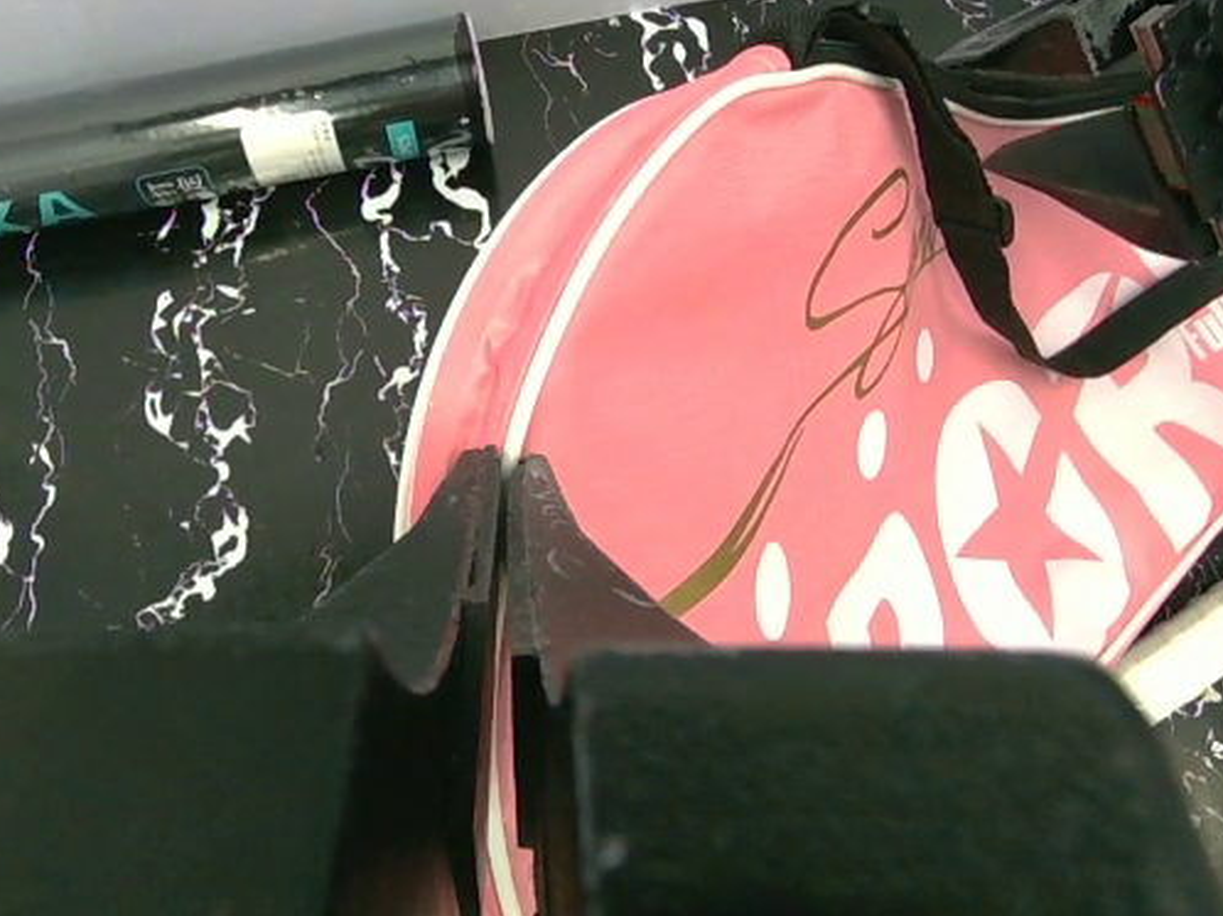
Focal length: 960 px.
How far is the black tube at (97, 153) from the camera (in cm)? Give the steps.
True size ≈ 6.2 cm
Edges: (86, 90), (110, 217)
Size in the image = √((110 - 86)² + (217 - 90)²) = 129 px
Distance = focal length · true size / size in the image = 960 · 6.2 / 129 = 46.1 cm
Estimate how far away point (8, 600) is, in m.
0.41
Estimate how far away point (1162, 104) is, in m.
0.25
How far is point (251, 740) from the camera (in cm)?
3.2
